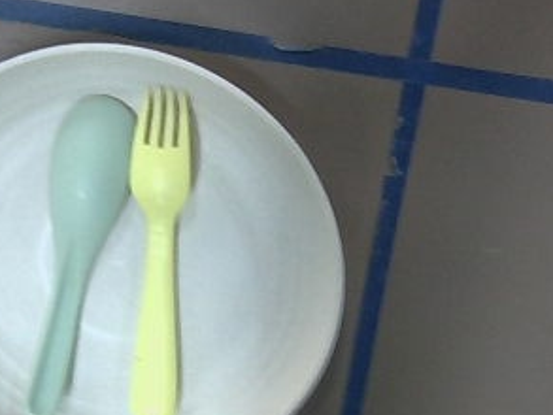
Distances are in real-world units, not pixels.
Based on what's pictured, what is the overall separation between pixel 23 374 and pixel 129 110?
0.134 metres

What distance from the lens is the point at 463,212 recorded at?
0.401 meters

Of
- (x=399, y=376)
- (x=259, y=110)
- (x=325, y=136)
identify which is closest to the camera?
(x=259, y=110)

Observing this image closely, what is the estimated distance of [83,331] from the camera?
1.340 ft

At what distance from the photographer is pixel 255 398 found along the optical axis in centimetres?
41.1

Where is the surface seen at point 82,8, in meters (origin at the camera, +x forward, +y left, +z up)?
(0.375, 0.081, 0.083)

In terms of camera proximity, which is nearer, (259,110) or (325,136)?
(259,110)

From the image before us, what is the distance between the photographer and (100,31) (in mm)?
378

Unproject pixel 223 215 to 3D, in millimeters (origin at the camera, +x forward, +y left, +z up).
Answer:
(399, 24, -4)

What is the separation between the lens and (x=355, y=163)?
0.394 m

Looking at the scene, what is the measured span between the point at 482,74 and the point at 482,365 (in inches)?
5.40

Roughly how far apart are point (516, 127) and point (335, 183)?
8.2 centimetres

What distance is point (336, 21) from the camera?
378mm

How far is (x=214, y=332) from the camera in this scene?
0.413 meters

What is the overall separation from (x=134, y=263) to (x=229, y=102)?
0.284 feet

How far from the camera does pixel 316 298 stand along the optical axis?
40.2 cm

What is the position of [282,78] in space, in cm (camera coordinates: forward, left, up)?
(38.4, -0.2, 5.5)

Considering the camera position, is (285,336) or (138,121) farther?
(285,336)

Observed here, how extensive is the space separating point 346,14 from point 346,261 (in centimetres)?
11.0

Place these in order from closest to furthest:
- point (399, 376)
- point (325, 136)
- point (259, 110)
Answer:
1. point (259, 110)
2. point (325, 136)
3. point (399, 376)

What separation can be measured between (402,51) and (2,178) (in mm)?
181

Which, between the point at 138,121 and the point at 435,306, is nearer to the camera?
the point at 138,121

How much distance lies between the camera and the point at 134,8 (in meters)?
0.375
